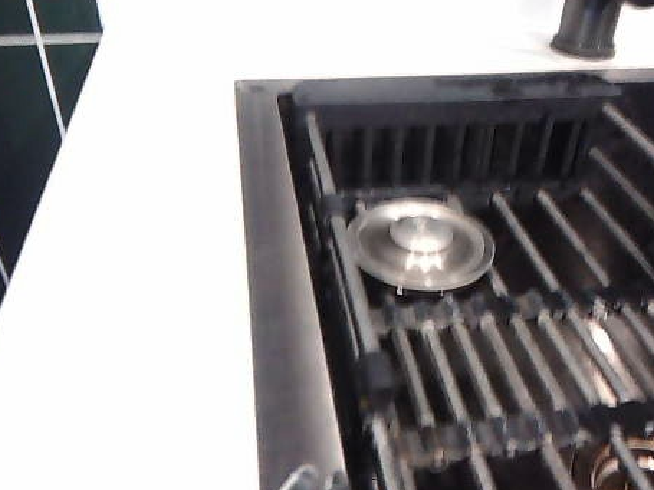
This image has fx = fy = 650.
Measured from the camera, pixel <260, 450> is 191 mm away.
Relative to the camera, pixel <233, 22> sits at a depth of 503 mm.
Pixel <216, 105> has a depth from the camera of 388 mm.
In terms of distance to the camera, between pixel <526, 483> and pixel <322, 413> the larger belongs to pixel <526, 483>.
In camera coordinates, pixel <544, 437> has a depth of 276 mm.
Measured in 3D, the distance from pixel <544, 437> to pixel <233, 22> is 377 mm.
